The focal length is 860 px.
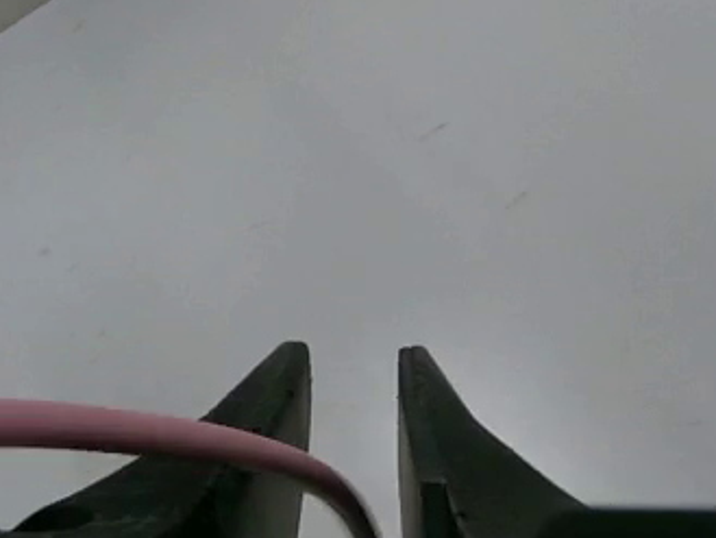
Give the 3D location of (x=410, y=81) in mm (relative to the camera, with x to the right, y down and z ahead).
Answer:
(28, -101, 461)

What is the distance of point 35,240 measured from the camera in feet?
1.614

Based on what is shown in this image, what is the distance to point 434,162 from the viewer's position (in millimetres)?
428

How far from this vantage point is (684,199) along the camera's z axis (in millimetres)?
373

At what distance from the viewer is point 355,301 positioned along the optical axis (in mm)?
402

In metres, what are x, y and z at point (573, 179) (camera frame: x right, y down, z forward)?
(0.101, -0.042, 0.397)

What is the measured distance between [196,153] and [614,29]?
0.236 meters

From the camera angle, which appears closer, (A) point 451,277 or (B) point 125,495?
(B) point 125,495

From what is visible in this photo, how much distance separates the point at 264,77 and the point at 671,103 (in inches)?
8.99

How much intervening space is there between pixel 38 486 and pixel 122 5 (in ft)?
1.077

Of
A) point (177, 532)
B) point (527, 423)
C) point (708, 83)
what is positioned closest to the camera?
point (177, 532)

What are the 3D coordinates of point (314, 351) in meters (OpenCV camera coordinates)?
(-0.020, 0.038, 0.395)

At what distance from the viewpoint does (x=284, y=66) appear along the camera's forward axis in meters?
0.498

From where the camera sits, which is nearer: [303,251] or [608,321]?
[608,321]

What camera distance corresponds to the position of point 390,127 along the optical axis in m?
0.448

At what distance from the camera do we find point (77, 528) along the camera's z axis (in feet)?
0.238

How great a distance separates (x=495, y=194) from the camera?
406mm

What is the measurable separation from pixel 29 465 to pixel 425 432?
36.4 cm

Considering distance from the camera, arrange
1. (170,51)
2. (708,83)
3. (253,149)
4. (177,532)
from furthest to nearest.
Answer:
(170,51) → (253,149) → (708,83) → (177,532)

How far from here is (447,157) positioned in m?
0.426

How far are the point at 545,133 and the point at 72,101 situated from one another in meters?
0.304

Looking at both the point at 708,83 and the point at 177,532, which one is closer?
the point at 177,532

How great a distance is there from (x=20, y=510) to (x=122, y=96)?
25.4cm
